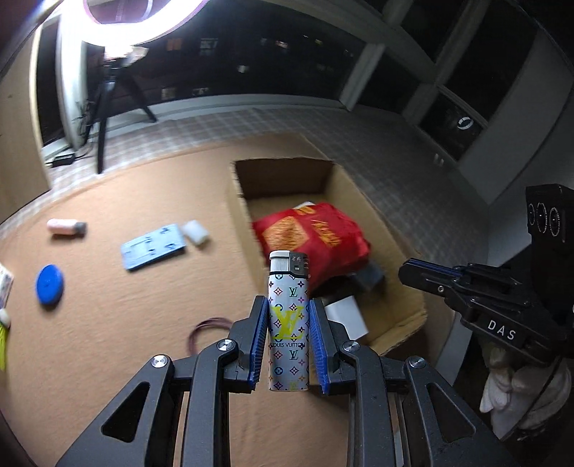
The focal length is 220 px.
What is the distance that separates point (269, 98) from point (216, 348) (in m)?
0.679

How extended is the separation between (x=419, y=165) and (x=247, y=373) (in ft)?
2.949

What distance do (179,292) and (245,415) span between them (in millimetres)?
155

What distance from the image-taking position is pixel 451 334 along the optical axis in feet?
0.970

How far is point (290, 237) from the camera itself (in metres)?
0.238

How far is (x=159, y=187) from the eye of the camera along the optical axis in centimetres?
30.3

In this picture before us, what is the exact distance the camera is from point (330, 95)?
0.682m

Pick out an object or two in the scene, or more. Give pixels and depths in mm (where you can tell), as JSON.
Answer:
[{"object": "pink tube", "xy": [66, 227]}, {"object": "white monogram-print lighter", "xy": [289, 287], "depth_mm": 110}, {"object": "blue lid", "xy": [49, 284]}, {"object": "blue plate", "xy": [154, 246], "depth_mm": 244}, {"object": "white roll", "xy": [196, 232], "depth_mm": 271}, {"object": "box", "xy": [244, 216]}]

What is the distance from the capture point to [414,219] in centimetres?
46.9

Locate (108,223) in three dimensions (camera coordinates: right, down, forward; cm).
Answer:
(-25.7, -2.5, 24.1)

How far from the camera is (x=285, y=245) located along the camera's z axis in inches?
9.25

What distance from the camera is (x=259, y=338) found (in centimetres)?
8.2

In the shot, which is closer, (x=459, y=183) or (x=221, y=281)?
(x=221, y=281)

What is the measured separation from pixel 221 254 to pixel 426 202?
0.581m

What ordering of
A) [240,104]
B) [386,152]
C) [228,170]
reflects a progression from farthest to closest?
[386,152]
[240,104]
[228,170]

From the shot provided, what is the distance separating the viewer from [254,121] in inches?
19.74

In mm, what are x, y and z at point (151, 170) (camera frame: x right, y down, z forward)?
(-234, -123, 319)

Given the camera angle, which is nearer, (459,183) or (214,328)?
(214,328)
